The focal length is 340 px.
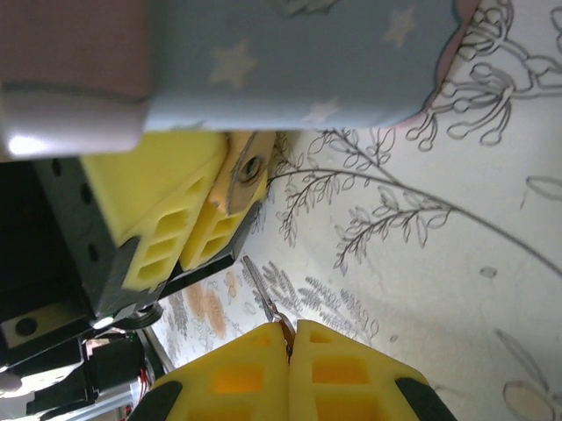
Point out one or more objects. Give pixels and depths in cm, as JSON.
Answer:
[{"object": "padlock", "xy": [247, 172], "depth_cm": 9.8}, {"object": "key", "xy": [261, 294], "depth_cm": 15.5}]

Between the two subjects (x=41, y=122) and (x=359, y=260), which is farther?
(x=359, y=260)

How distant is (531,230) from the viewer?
0.061 m

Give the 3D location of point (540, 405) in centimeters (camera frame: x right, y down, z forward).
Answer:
(4.8, 3.6, 6.3)

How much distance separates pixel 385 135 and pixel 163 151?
5.6 cm

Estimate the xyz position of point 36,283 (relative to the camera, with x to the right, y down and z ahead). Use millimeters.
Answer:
(-87, 26, 120)

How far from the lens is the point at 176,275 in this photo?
12.8cm

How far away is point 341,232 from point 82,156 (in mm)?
74

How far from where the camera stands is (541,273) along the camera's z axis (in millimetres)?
60

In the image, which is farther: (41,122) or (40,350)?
(40,350)

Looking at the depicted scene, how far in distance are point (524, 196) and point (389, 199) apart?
31mm

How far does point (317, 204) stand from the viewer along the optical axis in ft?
0.368

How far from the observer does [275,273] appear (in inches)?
5.59

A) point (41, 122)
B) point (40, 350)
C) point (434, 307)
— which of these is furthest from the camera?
point (40, 350)

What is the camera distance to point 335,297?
11.1cm

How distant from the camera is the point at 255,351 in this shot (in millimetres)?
74

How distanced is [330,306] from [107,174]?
7.8cm

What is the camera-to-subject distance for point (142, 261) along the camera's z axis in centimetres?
10.1
